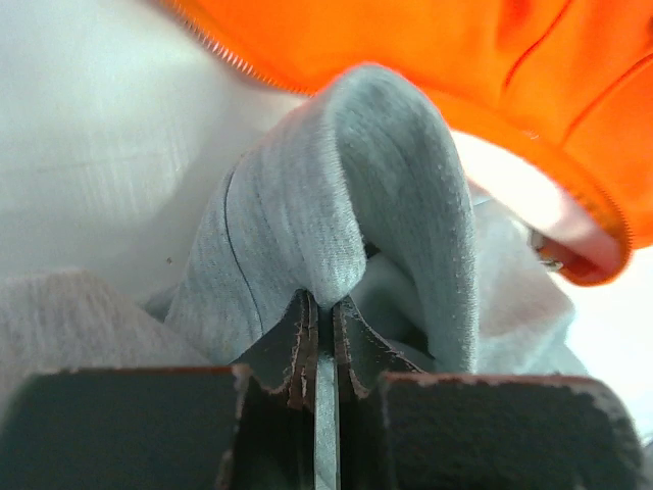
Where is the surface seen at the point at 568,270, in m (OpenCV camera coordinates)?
(0.189, 0.016, 0.310)

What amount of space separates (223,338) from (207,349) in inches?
0.42

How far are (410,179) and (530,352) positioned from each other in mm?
141

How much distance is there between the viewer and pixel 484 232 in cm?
25.0

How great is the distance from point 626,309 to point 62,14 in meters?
0.52

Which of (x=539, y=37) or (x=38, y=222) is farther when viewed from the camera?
(x=539, y=37)

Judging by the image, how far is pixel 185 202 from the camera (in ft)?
0.61

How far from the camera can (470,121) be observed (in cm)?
23.3

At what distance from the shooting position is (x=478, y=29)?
20.9cm

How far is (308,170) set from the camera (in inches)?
4.60

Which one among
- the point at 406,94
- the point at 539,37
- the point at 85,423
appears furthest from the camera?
the point at 539,37

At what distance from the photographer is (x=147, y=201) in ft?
0.59

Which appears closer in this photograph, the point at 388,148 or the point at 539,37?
the point at 388,148

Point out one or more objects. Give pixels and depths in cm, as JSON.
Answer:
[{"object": "grey fleece", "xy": [337, 195], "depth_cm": 11.4}]

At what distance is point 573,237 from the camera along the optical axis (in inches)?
11.10

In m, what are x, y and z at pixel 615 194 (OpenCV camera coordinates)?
(0.224, -0.042, 0.307)

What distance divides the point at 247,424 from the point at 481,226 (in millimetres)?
242

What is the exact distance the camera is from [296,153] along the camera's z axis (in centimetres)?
12.1
